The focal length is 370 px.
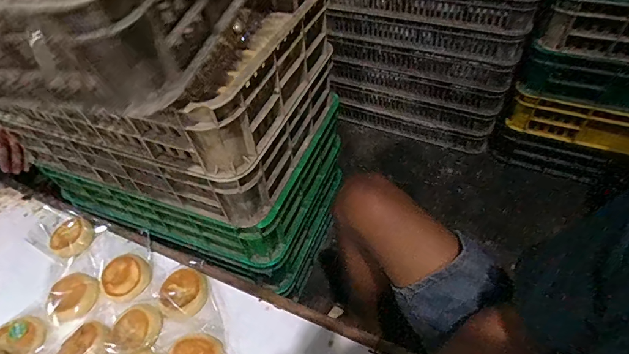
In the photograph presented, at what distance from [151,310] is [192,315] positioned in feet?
0.265

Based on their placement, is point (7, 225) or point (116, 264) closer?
point (116, 264)

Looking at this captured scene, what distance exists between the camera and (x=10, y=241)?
2.883 ft

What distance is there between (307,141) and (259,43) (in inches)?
9.25

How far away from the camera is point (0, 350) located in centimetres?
66.7

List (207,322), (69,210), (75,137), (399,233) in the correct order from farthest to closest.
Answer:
(69,210)
(207,322)
(75,137)
(399,233)

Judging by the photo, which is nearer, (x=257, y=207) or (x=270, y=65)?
(x=270, y=65)

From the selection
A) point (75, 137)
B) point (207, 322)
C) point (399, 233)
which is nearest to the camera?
point (399, 233)

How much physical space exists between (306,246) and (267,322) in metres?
0.212

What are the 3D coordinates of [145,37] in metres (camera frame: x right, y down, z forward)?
(-0.176, -0.145, 0.386)

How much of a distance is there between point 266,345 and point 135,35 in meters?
0.552

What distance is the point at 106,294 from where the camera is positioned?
0.752m

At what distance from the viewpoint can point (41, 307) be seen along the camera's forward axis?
2.473 feet

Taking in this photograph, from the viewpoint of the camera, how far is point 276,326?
0.700 m

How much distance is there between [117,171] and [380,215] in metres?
0.481

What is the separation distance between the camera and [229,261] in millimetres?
796

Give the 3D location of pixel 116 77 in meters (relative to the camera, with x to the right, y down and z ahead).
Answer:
(-0.211, -0.106, 0.396)

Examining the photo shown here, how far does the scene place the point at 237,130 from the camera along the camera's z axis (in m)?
0.527

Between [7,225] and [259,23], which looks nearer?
[259,23]

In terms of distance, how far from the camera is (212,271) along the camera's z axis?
2.571ft

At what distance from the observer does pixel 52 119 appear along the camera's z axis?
61.1cm

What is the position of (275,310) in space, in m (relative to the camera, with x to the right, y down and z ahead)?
(-0.076, 0.257, 0.714)

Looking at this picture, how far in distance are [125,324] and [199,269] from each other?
0.165m
